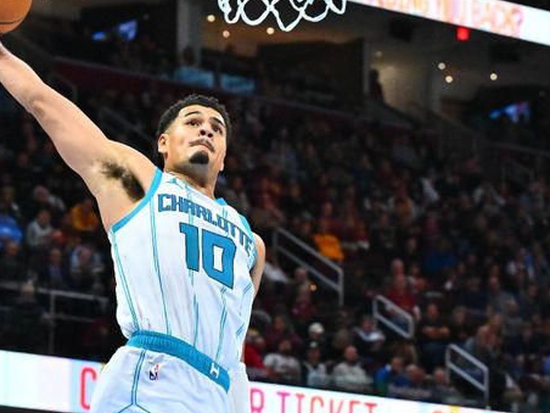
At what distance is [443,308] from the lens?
2608 centimetres

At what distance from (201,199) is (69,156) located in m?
0.50

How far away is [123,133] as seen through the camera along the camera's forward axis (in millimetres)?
27397

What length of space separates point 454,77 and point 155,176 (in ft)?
103

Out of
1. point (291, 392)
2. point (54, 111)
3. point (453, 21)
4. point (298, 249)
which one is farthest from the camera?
point (453, 21)

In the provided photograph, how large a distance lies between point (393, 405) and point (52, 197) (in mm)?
4914

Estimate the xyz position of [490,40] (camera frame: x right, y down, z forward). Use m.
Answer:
(4.03, -3.09, 35.66)

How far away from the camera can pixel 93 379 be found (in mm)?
20796

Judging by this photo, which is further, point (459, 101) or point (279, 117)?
point (459, 101)

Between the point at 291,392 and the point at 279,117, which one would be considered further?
the point at 279,117

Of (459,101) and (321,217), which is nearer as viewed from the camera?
(321,217)

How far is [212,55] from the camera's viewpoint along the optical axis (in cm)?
3387

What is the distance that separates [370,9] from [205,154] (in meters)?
27.3

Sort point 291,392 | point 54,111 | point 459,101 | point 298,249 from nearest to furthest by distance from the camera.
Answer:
point 54,111
point 291,392
point 298,249
point 459,101

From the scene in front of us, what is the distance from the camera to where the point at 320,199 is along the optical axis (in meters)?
27.7

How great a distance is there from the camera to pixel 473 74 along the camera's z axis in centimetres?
3758

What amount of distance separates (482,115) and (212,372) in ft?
105

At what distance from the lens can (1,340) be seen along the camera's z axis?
2036 cm

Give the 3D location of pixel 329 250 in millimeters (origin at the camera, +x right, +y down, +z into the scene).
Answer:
(755, 611, 26413)

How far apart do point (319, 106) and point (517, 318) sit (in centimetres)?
667

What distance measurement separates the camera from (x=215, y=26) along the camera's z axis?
35304 mm

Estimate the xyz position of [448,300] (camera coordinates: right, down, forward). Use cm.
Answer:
(241, 130, 2637)

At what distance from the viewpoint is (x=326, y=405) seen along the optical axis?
878 inches
